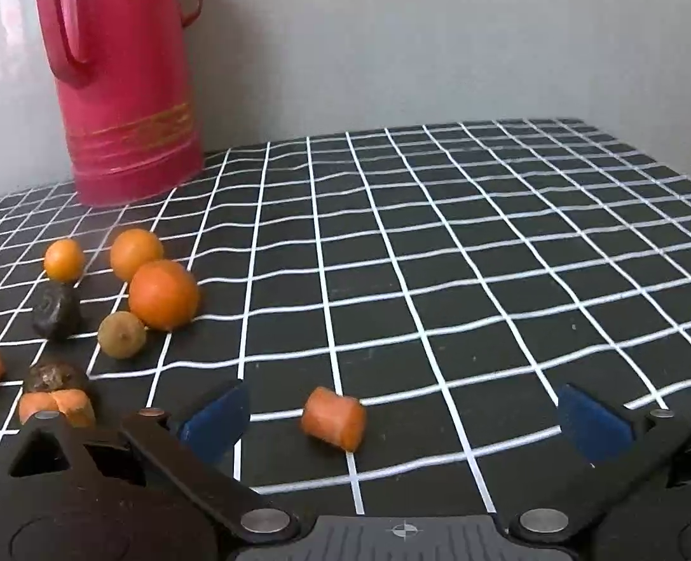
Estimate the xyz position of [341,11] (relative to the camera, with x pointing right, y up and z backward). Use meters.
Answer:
(-0.013, 0.319, -0.503)

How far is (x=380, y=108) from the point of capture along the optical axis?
1.868 feet

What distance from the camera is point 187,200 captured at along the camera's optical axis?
42.8cm

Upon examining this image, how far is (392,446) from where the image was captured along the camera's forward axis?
0.188 m

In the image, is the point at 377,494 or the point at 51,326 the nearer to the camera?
the point at 377,494

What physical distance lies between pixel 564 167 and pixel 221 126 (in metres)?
0.403

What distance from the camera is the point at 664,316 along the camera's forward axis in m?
0.231

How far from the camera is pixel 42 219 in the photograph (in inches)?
17.29

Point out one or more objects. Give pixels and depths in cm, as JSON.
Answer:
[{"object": "tall pink thermos", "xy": [123, 40], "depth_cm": 36.6}, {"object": "greenish fruit", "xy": [121, 334], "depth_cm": 23.7}]

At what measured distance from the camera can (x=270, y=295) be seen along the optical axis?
29.0 centimetres

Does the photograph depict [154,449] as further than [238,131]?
No

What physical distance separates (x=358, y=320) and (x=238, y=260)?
0.372 feet

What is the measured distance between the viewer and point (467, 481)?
0.169 m

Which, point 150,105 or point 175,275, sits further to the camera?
point 150,105

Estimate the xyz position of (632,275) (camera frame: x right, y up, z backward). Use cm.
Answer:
(18.6, 0.3, -26.9)

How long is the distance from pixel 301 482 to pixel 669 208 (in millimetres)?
372

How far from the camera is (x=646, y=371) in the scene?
0.650 ft

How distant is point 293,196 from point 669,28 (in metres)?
0.634
